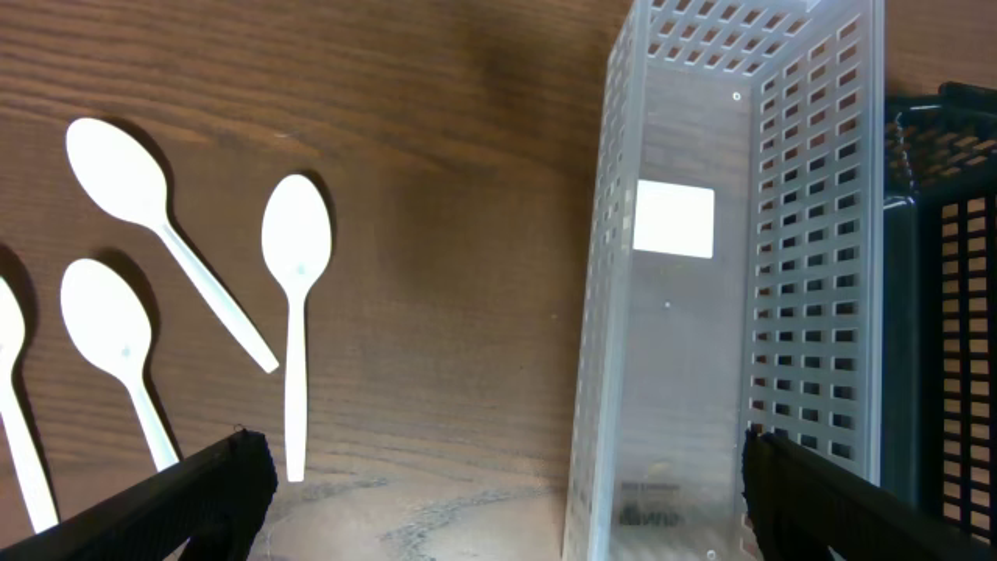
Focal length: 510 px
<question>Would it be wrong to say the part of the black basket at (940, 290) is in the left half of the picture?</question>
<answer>yes</answer>
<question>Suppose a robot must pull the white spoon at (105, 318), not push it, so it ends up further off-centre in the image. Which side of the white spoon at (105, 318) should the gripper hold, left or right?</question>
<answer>left</answer>
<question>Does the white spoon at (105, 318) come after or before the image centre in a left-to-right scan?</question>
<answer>before</answer>
